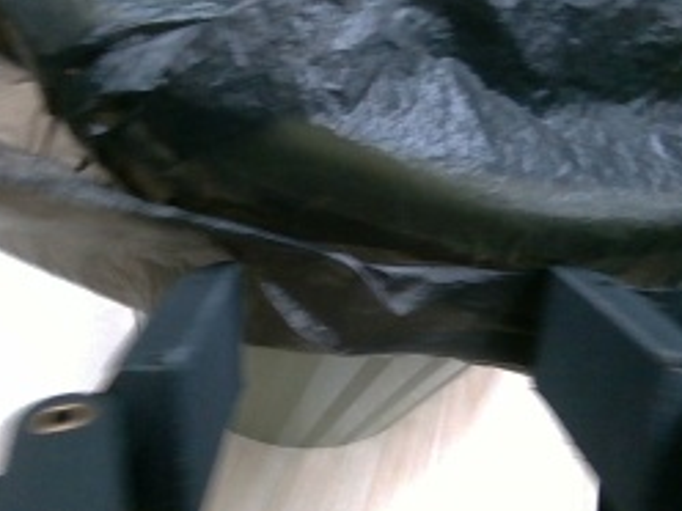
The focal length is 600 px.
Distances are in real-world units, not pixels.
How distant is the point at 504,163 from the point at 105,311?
0.23 metres

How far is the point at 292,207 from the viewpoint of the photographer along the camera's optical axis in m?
0.09

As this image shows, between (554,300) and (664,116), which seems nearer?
(554,300)

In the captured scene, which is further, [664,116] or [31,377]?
[31,377]

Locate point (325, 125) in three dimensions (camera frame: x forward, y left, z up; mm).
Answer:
(92, 2, 20)

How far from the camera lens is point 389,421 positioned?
0.833 ft

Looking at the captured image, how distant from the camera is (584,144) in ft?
0.34

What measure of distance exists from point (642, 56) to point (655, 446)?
0.253ft

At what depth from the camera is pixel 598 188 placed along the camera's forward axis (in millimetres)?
98

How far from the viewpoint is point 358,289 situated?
3.76 inches

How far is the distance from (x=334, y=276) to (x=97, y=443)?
0.04 meters

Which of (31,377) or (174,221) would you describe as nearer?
(174,221)

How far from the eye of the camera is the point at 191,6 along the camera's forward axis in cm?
9.0

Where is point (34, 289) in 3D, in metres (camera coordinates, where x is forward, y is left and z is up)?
(0.275, 0.142, -0.016)

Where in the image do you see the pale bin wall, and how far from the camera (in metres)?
(347, 402), 0.208 metres

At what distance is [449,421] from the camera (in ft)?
0.94

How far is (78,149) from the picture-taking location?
0.316ft
